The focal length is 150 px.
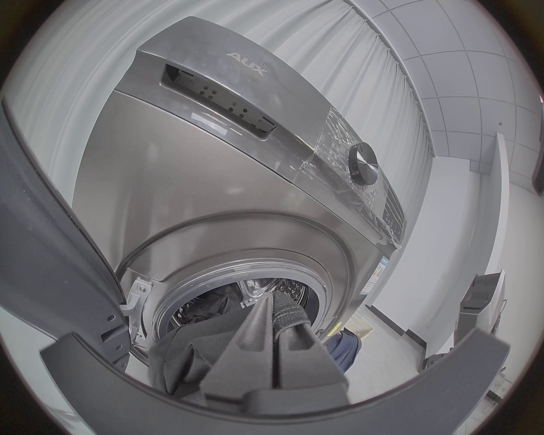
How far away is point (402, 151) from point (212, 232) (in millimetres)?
1804

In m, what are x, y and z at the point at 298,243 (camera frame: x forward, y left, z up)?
(0.197, -0.036, -0.035)

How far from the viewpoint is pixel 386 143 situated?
0.960 m

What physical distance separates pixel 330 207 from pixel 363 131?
1038mm

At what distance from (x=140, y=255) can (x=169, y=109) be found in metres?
0.150

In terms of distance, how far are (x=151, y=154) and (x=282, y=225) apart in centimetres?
15.5

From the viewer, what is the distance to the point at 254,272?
0.572ft

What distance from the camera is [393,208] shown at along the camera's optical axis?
254 millimetres

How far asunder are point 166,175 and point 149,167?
1.8 cm

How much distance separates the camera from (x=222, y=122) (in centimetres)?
11.4

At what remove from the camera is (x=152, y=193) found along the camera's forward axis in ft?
0.359

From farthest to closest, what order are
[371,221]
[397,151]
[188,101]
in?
[397,151] → [371,221] → [188,101]

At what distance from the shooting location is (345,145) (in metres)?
0.166

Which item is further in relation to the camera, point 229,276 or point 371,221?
point 371,221

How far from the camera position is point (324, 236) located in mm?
209

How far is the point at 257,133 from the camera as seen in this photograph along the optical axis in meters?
0.127

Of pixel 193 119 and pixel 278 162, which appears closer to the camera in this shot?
pixel 193 119

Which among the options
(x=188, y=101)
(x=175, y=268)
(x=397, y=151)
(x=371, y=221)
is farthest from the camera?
(x=397, y=151)

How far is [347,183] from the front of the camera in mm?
173

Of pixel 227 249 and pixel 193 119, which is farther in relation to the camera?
pixel 227 249

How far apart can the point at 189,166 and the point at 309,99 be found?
0.146 meters

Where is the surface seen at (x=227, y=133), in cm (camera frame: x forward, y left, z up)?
(11.8, 4.0, 7.5)

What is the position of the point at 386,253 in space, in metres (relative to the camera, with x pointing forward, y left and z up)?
(0.303, -0.285, -0.091)
